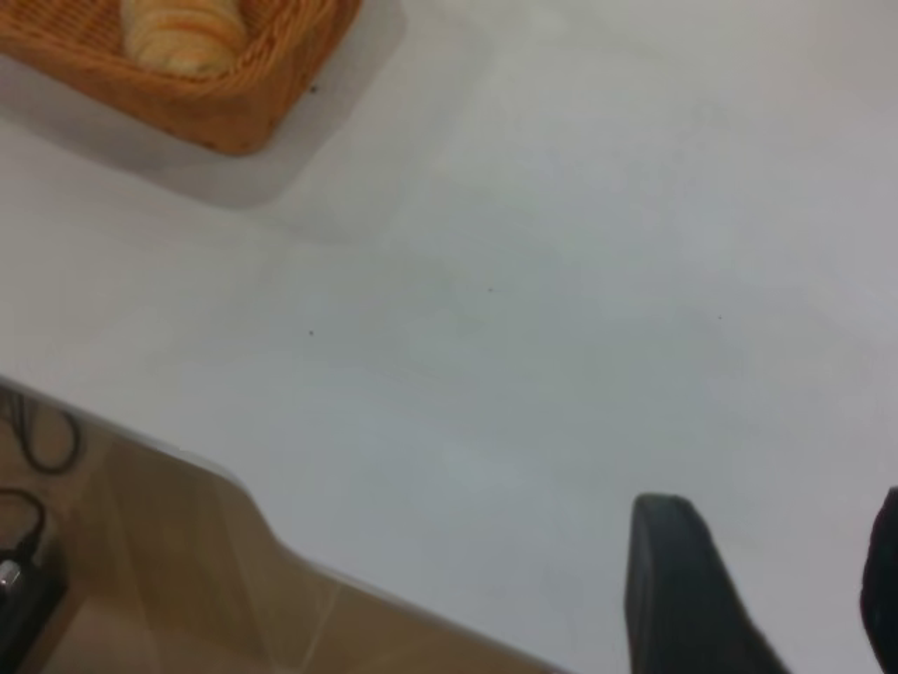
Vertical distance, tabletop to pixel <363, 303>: 0 mm
